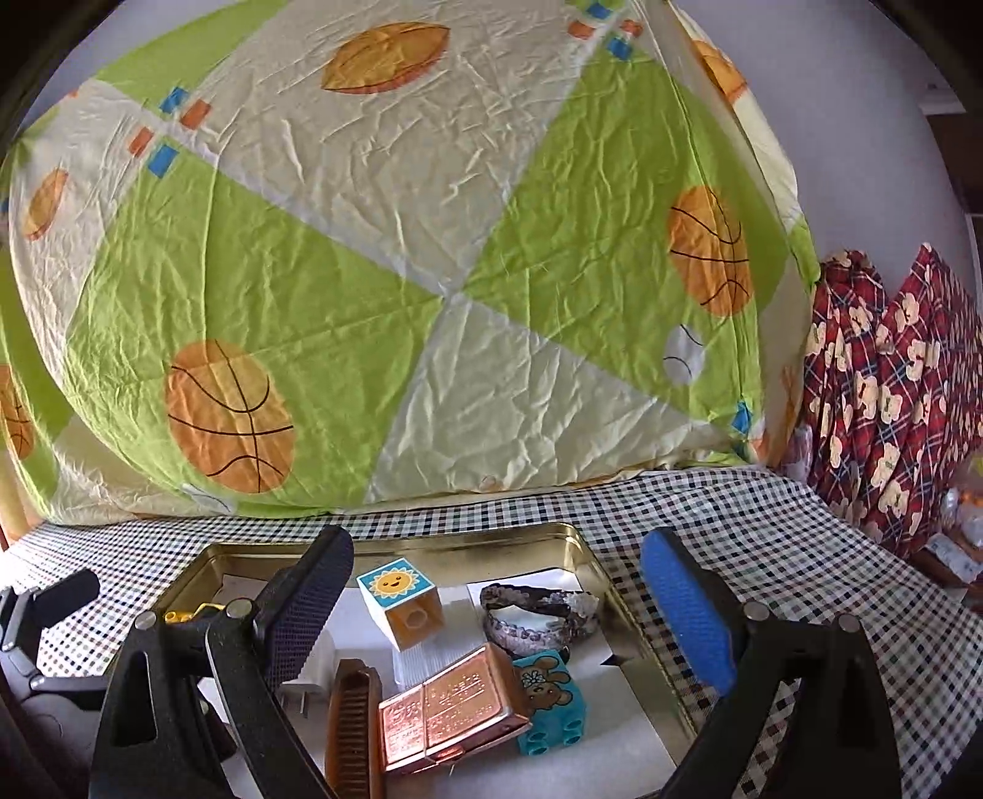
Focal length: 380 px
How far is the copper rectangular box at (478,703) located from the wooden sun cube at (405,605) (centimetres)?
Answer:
Roughly 6.6 cm.
